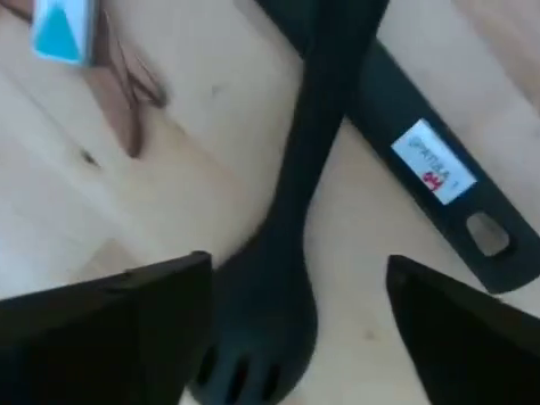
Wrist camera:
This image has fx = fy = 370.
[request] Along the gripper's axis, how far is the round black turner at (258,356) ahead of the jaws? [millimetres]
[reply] 16 millimetres
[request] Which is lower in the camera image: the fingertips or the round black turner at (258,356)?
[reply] The round black turner at (258,356)
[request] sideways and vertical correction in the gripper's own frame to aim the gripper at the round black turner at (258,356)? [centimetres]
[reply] Left 1.5 centimetres, down 4.7 centimetres
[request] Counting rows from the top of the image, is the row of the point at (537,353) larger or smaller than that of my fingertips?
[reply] Larger
